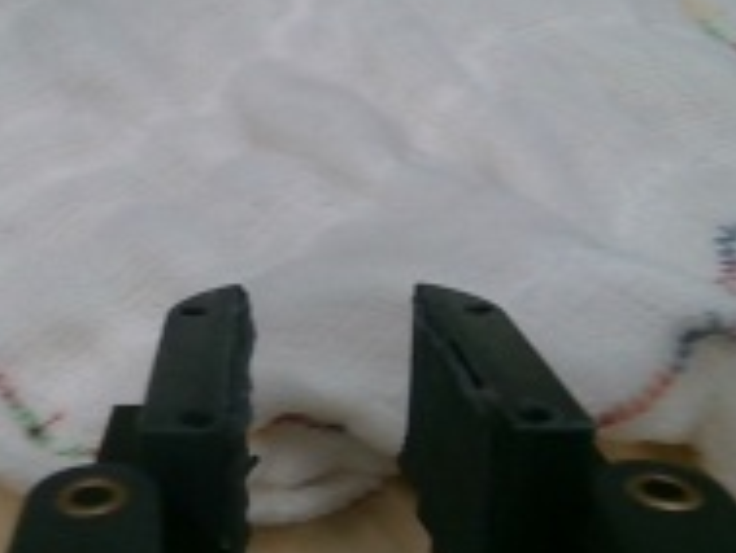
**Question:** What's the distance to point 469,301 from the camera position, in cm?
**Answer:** 9.8 cm

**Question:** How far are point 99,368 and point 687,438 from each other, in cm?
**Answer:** 10.3 cm

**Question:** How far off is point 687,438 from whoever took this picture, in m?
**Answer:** 0.150 m

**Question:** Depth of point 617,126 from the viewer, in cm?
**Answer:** 20.2 cm

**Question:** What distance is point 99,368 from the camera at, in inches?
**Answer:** 5.9 in

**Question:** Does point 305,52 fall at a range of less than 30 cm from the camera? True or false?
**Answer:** true

